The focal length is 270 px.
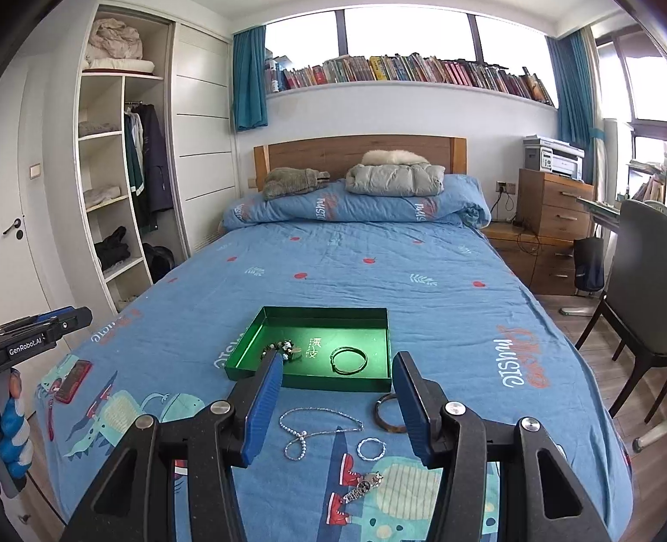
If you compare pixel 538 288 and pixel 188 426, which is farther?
pixel 538 288

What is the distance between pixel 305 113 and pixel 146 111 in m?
1.141

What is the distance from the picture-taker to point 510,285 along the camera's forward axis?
719mm

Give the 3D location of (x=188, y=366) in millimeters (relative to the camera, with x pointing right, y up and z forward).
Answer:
(-311, -199, 482)

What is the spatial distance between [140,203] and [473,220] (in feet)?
6.267

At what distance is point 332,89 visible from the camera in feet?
5.369

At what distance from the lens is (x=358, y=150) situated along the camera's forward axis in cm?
173.9

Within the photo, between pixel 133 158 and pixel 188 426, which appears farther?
pixel 133 158

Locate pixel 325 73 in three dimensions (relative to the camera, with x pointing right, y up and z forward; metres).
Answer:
(-0.068, 1.504, 1.617)

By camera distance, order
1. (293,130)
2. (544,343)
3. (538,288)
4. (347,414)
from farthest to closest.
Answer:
1. (293,130)
2. (538,288)
3. (544,343)
4. (347,414)

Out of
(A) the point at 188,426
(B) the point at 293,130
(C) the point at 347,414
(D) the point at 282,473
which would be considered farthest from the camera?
(B) the point at 293,130

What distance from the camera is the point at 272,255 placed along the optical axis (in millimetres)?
1052

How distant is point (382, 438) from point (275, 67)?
7.600 ft

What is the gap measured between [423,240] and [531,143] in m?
1.252

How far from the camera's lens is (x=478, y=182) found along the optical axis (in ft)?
4.855

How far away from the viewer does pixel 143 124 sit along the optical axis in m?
1.135

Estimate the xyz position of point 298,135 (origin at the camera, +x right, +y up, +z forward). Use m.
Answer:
(-0.269, 1.029, 1.823)

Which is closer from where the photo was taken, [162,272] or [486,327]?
[486,327]

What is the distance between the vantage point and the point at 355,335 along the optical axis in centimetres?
55.5

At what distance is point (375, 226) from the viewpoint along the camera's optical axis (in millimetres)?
1364

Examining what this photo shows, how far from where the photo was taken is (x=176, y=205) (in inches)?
57.19

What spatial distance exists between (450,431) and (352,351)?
45.4 centimetres

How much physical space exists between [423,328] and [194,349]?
1.715ft
